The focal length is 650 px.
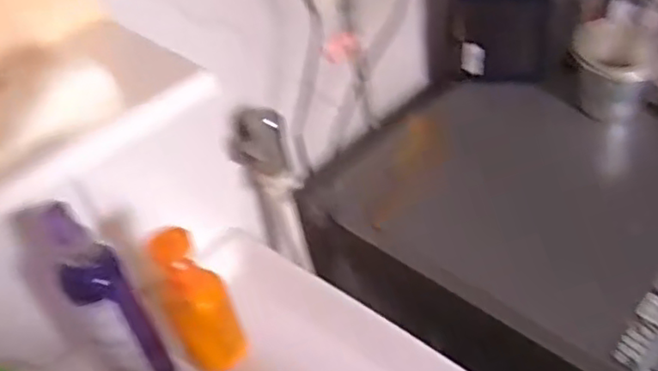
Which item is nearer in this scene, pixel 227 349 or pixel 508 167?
pixel 227 349

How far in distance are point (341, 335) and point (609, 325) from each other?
258mm

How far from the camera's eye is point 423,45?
853 mm

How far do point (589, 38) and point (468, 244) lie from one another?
291mm

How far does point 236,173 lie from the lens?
733mm

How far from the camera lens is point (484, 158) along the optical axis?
0.797m

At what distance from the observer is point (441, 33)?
842 mm

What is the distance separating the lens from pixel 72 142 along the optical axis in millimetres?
455

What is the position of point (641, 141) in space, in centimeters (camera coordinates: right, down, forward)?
(37.3, -5.5, 73.3)

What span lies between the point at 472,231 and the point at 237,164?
28.4cm

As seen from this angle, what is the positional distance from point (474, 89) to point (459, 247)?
0.213 metres

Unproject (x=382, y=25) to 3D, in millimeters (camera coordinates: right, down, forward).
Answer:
(62, -179, 739)

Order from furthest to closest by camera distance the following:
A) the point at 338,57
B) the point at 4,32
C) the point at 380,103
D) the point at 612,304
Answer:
1. the point at 380,103
2. the point at 338,57
3. the point at 612,304
4. the point at 4,32

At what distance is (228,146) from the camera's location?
718mm

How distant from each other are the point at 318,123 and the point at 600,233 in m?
0.356

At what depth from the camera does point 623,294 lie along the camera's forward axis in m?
0.587

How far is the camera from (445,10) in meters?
0.828

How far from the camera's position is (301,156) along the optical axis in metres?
0.708

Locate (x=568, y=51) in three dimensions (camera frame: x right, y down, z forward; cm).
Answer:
(29.7, -16.8, 78.4)

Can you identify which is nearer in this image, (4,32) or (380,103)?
(4,32)

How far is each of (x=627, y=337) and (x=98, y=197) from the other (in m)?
0.506

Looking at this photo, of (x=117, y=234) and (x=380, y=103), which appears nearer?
(x=117, y=234)

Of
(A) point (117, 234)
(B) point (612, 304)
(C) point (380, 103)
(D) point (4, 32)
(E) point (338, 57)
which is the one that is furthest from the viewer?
(C) point (380, 103)
